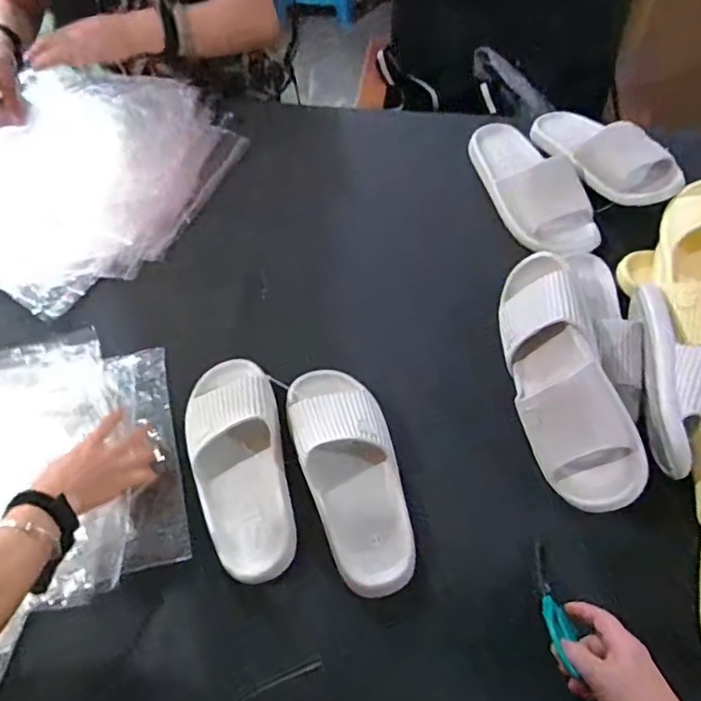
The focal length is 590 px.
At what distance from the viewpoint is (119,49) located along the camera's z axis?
979mm

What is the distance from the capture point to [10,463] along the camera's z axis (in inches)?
27.34

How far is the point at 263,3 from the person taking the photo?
1.116 metres

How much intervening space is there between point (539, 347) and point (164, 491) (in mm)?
480

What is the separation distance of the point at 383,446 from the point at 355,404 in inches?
2.62

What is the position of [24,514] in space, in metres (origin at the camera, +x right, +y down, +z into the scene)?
(-0.288, 0.146, 0.527)

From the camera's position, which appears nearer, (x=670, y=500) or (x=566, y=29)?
(x=670, y=500)

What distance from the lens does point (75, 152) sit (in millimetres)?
1024

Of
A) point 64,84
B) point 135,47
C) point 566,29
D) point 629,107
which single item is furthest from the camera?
point 629,107

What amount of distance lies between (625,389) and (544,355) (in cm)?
11.5

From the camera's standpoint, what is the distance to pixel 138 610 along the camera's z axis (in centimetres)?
63.0

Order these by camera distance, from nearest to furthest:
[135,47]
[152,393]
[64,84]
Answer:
[152,393]
[135,47]
[64,84]

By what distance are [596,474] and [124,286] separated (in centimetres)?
69.4

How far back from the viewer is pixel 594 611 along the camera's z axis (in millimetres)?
559

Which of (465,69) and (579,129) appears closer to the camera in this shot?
(579,129)

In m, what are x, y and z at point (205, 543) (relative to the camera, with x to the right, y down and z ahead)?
(-0.161, 0.215, 0.653)

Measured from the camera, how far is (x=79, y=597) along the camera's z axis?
61.3cm

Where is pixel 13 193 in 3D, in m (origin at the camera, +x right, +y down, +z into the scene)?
(-0.536, -0.248, 0.976)

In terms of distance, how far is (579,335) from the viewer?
67.8cm

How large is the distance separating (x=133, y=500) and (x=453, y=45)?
1252mm

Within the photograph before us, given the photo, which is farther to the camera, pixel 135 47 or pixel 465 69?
pixel 465 69

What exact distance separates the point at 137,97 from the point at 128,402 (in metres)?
0.611

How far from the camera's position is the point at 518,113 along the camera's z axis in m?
1.400
